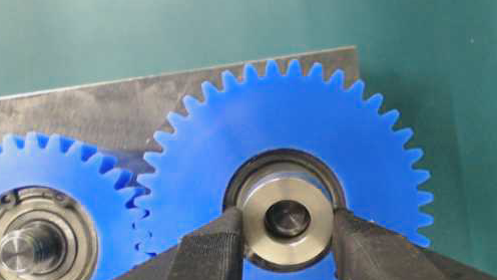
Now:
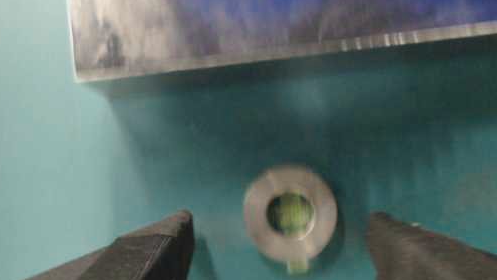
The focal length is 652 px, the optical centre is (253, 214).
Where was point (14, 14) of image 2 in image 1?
out of view
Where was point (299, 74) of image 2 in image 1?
out of view
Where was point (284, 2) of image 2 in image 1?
out of view
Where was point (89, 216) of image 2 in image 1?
out of view
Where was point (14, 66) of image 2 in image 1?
out of view
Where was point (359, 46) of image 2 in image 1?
out of view
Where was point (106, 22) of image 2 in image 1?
out of view
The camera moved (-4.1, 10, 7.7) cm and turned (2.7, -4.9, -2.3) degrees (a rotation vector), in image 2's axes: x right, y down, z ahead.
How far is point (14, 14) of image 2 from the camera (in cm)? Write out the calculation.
Same point in image 1: out of view, so can't triangulate
Depth ≈ 17.4 cm
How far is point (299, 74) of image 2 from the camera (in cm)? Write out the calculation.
Same point in image 1: out of view, so can't triangulate
Depth ≈ 16.6 cm
